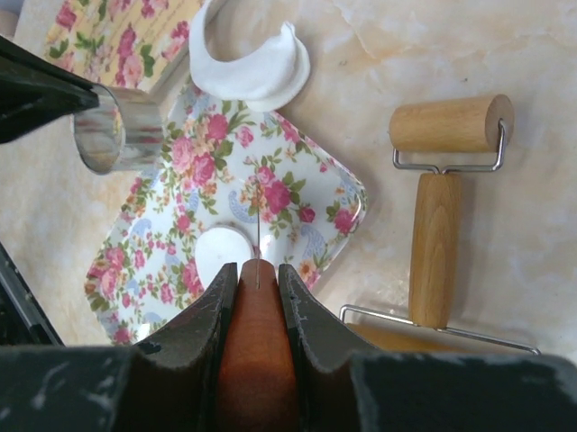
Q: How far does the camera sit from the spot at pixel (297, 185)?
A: 307mm.
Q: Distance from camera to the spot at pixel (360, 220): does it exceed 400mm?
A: No.
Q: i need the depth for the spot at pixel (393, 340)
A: 248mm.
